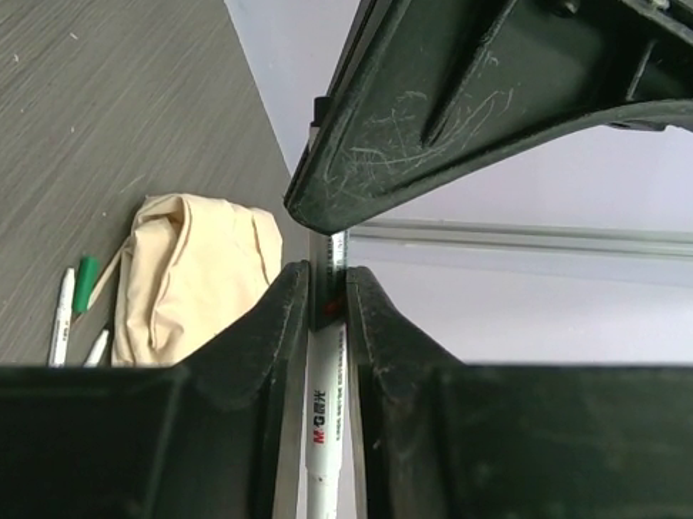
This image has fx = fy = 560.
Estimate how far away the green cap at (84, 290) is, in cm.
42.2
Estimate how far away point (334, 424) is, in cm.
14.9
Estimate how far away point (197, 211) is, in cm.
48.3
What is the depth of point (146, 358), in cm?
45.5
